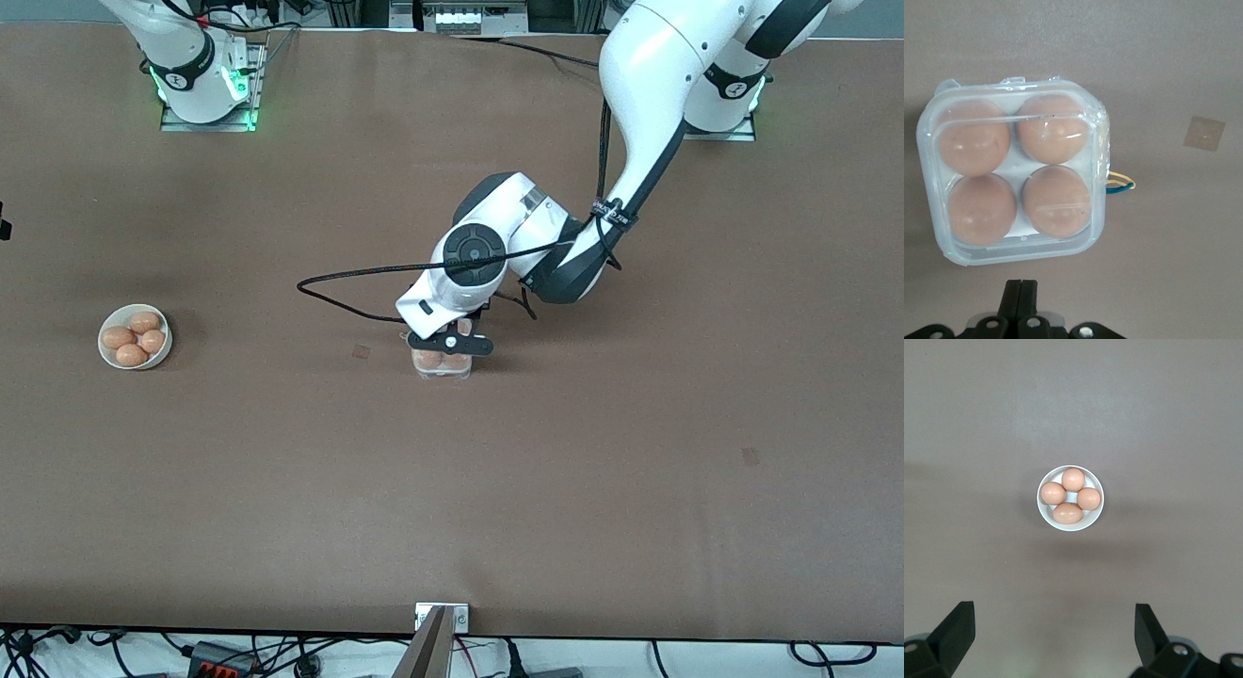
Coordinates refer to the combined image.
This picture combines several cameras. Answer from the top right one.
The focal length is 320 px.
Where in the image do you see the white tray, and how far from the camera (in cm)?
(1017, 251), 20.0 cm

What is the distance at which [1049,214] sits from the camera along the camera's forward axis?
0.187m

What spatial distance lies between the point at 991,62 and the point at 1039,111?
0.061 meters

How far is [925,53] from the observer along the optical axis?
19.4cm

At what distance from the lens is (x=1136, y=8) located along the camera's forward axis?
0.219 meters

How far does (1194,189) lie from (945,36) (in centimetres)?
22.0

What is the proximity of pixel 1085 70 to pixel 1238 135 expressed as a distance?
0.448 feet

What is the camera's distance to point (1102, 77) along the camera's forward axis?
0.744ft

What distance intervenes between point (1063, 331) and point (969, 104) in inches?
4.85

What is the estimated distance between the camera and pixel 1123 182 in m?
0.254

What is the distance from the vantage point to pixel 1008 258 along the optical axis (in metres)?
0.199

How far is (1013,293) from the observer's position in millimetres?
142

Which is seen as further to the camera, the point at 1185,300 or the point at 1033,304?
the point at 1185,300

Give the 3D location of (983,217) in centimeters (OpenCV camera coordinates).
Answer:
(-5.2, 2.7, 17.8)

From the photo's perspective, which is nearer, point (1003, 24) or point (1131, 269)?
point (1003, 24)

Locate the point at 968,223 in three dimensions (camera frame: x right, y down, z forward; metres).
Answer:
(-0.061, 0.031, 0.178)

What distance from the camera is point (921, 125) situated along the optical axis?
173 mm

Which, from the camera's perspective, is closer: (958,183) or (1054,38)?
(958,183)
